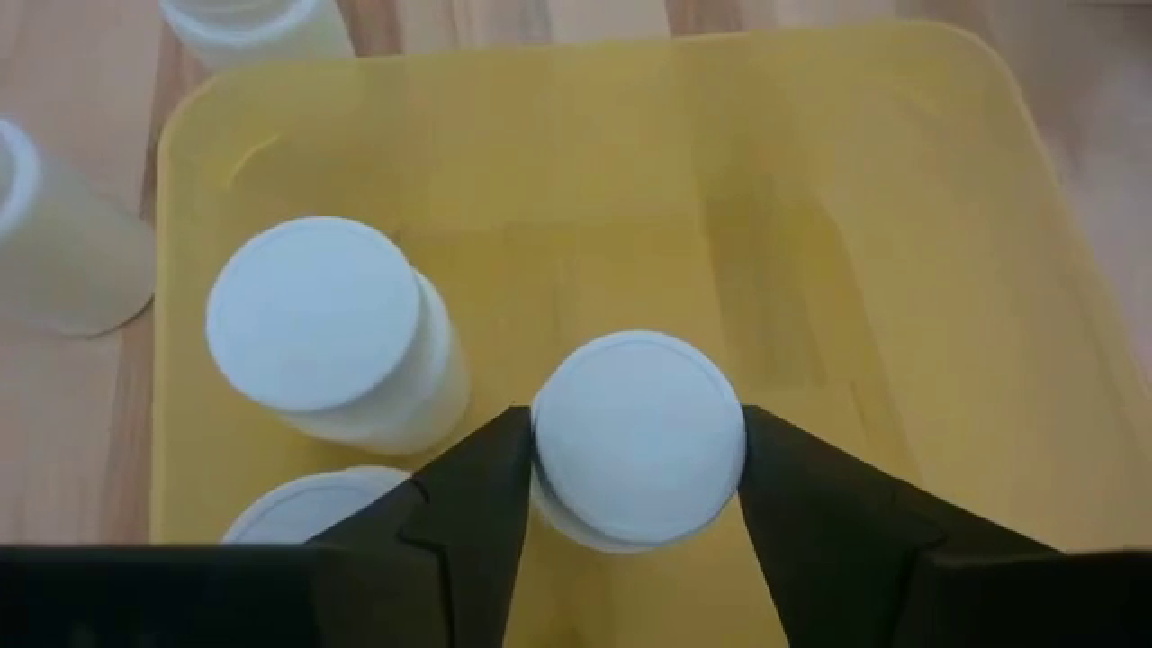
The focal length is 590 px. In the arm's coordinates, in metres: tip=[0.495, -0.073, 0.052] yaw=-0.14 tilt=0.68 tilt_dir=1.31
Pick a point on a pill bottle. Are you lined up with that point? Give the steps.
Pill bottle: pixel (638, 438)
Spot straight below the gripper: (635, 427)
Offset right in the image ≈ -0.003 m
Offset up in the image ≈ -0.003 m
Image right, in the arm's axes = (cos(yaw), sin(yaw)) = (cos(-0.14), sin(-0.14)) = (0.990, -0.140)
Image up, in the arm's axes = (-sin(yaw), cos(yaw)) = (0.140, 0.990)
Move = offset right · image right + offset up · image up = -0.003 · (0.990, -0.140) + (-0.003) · (0.140, 0.990) = (-0.003, -0.003) m
Target = tip + move = (0.495, -0.073) + (-0.003, -0.003) = (0.492, -0.076) m
Length of the move = √((-0.003)² + (-0.003)²) = 0.004 m
Lined up (within 0.02 m)? 0.004 < 0.02, so yes
